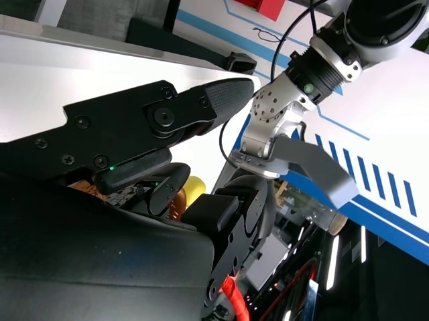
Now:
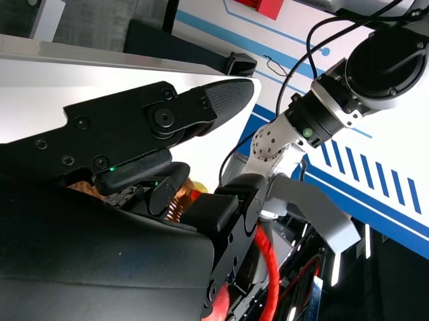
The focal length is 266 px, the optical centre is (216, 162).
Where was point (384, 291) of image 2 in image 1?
[379, 296]
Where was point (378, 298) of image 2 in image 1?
[373, 302]
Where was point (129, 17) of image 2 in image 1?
[130, 15]
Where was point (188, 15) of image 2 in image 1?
[189, 15]
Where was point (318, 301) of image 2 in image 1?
[313, 305]
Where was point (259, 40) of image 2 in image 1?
[259, 41]
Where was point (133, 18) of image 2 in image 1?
[133, 16]
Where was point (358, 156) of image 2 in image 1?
[355, 158]
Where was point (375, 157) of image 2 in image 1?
[372, 159]
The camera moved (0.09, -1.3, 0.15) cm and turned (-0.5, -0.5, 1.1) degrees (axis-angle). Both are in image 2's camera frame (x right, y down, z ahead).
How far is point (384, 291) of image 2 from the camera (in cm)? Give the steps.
Match in image 1: (379, 296)
Lens distortion: small
Corrected for the turn = (379, 296) rotated by (0.5, 0.5, -1.1) degrees = (384, 291)
Parallax in x = 384 − 384 = 0 px, too small to triangulate
Depth by eye ≈ 332.1 cm
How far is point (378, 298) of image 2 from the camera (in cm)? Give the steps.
Match in image 1: (373, 302)
Lens distortion: small
Corrected for the turn = (373, 302) rotated by (0.5, 0.5, -1.1) degrees = (378, 297)
Parallax in y = 297 − 298 = -1 px, too small to triangulate
Depth by eye ≈ 333.8 cm
